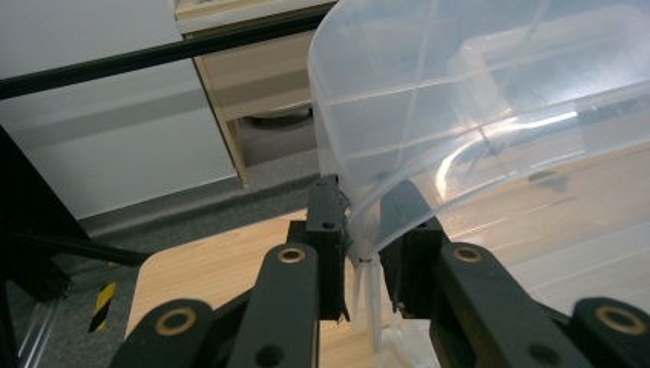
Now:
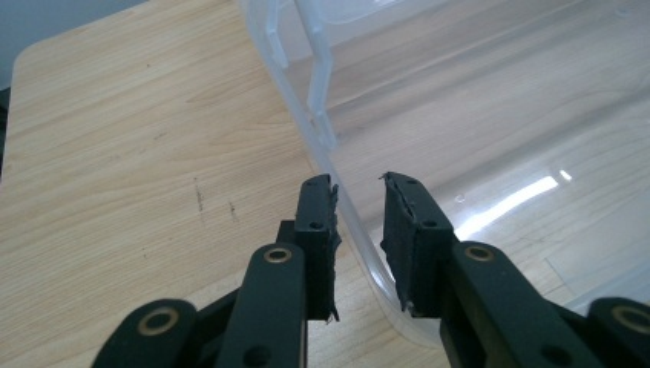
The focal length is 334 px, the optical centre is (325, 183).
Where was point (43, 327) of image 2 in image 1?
out of view
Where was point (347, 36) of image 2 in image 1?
hidden
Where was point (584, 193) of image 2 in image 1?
out of view
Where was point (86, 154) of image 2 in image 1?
out of view
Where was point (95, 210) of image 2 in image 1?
out of view
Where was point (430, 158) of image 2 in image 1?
out of view
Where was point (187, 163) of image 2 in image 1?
out of view
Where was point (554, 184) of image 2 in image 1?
out of view
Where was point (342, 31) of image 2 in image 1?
hidden
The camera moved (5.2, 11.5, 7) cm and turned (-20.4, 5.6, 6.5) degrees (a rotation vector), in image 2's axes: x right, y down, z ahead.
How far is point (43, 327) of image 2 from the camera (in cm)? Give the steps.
Match in image 1: out of view, so can't triangulate
Estimated depth ≈ 20.4 cm
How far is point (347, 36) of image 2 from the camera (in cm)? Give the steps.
Match in image 1: hidden, so can't triangulate
Estimated depth ≈ 29.8 cm
